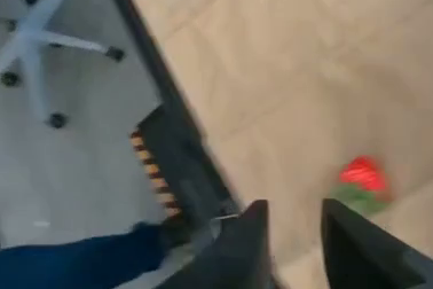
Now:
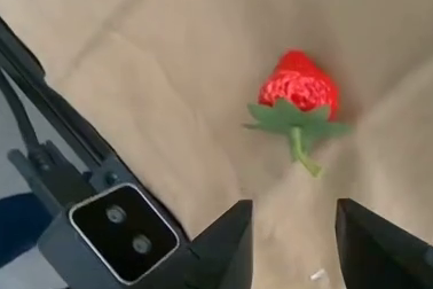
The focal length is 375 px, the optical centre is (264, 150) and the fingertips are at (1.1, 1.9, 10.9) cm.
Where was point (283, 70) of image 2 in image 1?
[355, 166]
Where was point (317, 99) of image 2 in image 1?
[374, 185]
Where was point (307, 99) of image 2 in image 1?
[367, 184]
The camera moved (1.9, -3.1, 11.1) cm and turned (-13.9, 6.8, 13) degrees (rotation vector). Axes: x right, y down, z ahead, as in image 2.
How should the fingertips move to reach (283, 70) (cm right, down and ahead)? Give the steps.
Same point in image 1: (355, 166)
Lens distortion: small
Corrected for the turn = (355, 166) rotated by (13.9, -6.8, -13) degrees = (302, 59)
Parallax in x = 302 - 283 = 19 px
Pixels from centre = 302 - 264 = 38 px
Depth = (focal length * move right - pixels from centre * move ahead) / parallax = (375 * 1.9 - 38 * 11.1) / 19 = (712.5 - 421.8) / 19 = 290.7 / 19 = 15.3 cm
Right of the camera = (x - centre x) * depth / focal length = (283 - 264) * 15.3 / 375 = 0.8 cm
Down from the camera = (y - centre y) * depth / focal length = (70 - 150) * 15.3 / 375 = -3.3 cm
From the fingertips = (right, down, depth) - fingertips = (0.8, -3.3, 15.3) - (1.1, 1.9, 10.9) = (-0.3, -5.2, 4.4) cm
Between the fingers? no
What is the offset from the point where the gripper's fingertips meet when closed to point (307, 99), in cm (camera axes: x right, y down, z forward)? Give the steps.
Same point in image 1: (367, 184)
Lens distortion: small
Corrected for the turn = (367, 184) rotated by (13.9, -6.8, -13) degrees = (316, 75)
Parallax in y = 75 - 99 = -24 px
Pixels from centre = 75 - 150 = -75 px
Depth = (focal length * move down - pixels from centre * move ahead) / parallax = (375 * (-3.1) - (-75) * 11.1) / (-24) = (-1162.5 - (-832.5)) / (-24) = -330 / (-24) = 13.8 cm
Right of the camera = (x - centre x) * depth / focal length = (307 - 264) * 13.8 / 375 = 1.6 cm
Down from the camera = (y - centre y) * depth / focal length = (99 - 150) * 13.8 / 375 = -1.9 cm
From the fingertips = (right, down, depth) - fingertips = (1.6, -1.9, 13.8) - (1.1, 1.9, 10.9) = (0.5, -3.8, 2.9) cm
Between the fingers? no
